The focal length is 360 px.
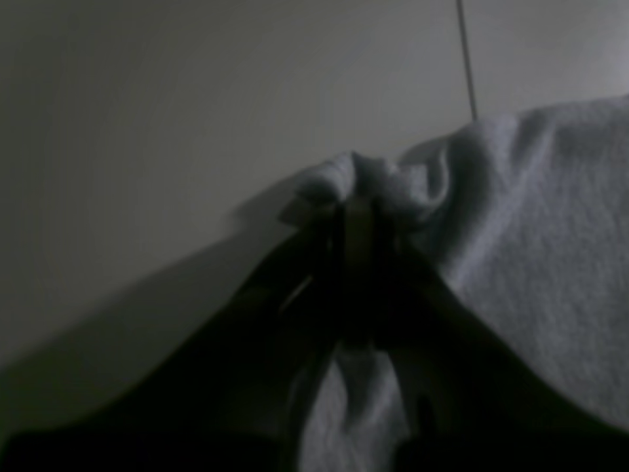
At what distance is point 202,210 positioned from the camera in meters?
0.115

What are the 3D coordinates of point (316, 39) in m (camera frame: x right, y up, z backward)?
(0.001, 0.060, -0.110)

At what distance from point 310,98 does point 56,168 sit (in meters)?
0.079

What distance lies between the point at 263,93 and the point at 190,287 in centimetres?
6.4

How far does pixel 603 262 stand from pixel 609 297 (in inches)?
0.49

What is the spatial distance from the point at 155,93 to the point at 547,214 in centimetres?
13.1

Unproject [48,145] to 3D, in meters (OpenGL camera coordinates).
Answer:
(-0.078, 0.027, -0.114)

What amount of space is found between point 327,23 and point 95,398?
0.139m

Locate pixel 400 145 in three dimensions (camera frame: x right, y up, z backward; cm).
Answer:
(2.8, 2.9, -11.2)

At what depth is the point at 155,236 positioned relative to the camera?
11.5cm

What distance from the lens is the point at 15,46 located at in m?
0.113

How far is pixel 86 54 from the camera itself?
0.113 metres

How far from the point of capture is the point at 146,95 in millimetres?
112

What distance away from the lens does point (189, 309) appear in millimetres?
117

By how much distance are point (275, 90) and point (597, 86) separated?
0.345 ft

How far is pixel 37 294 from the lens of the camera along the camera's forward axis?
11.7 centimetres

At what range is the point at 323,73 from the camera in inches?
4.35

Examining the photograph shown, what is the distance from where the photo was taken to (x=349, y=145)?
11.2 centimetres
